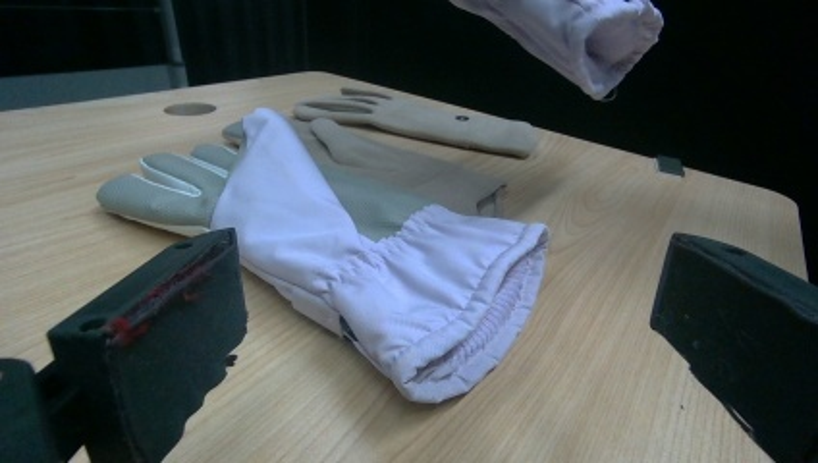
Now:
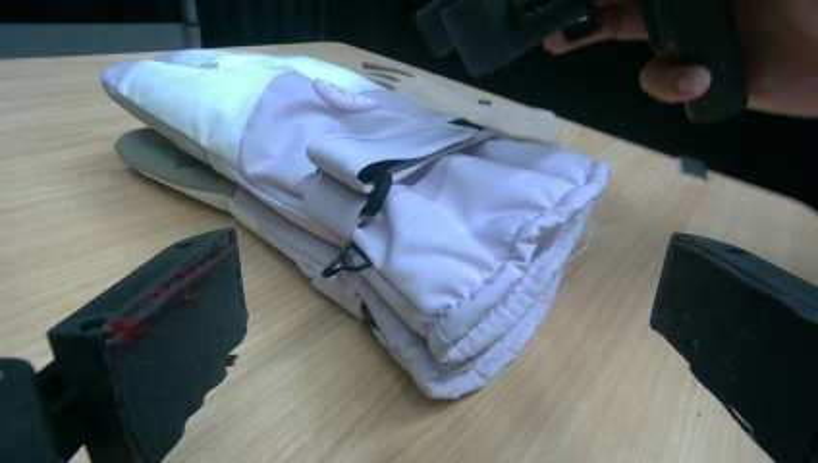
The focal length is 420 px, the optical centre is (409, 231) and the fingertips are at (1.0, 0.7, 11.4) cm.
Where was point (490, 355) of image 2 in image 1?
[472, 362]
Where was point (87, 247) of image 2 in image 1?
[73, 289]
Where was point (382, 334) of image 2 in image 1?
[365, 348]
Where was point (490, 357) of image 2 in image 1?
[472, 363]
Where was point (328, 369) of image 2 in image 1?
[319, 383]
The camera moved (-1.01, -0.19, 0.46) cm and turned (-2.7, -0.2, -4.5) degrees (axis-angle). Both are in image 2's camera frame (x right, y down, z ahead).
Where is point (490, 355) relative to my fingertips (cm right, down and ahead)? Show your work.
Match in image 1: (472, 362)
Lens distortion: small
With the camera's turn undone = (472, 362) rotated by (2.7, 0.2, 4.5) degrees = (463, 345)
Parallax in x = 463 - 490 = -27 px
Pixels from centre = 463 - 409 = 54 px
Depth = (focal length * move right - pixels from centre * move ahead) / parallax = (420 * (-1.01) - 54 * 0.46) / (-27) = (-424.2 - 24.84) / (-27) = -449.04 / (-27) = 16.6 cm
Right of the camera = (x - centre x) * depth / focal length = (490 - 409) * 16.6 / 420 = 3.2 cm
Down from the camera = (y - centre y) * depth / focal length = (355 - 231) * 16.6 / 420 = 4.9 cm
Offset = (right, down, depth) - fingertips = (3.2, 4.9, 16.6) - (1.0, 0.7, 11.4) = (2.2, 4.2, 5.2) cm
Would the fingertips close on that exact spot? no
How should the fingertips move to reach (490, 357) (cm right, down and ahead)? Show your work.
Match in image 1: (472, 363)
Lens distortion: small
With the camera's turn undone = (472, 363) rotated by (2.7, 0.2, 4.5) degrees = (463, 346)
Parallax in x = 463 - 490 = -27 px
Pixels from centre = 463 - 409 = 54 px
Depth = (focal length * move right - pixels from centre * move ahead) / parallax = (420 * (-1.01) - 54 * 0.46) / (-27) = (-424.2 - 24.84) / (-27) = -449.04 / (-27) = 16.6 cm
Right of the camera = (x - centre x) * depth / focal length = (490 - 409) * 16.6 / 420 = 3.2 cm
Down from the camera = (y - centre y) * depth / focal length = (357 - 231) * 16.6 / 420 = 5.0 cm
Offset = (right, down, depth) - fingertips = (3.2, 5.0, 16.6) - (1.0, 0.7, 11.4) = (2.2, 4.3, 5.2) cm
Would the fingertips close on that exact spot? no
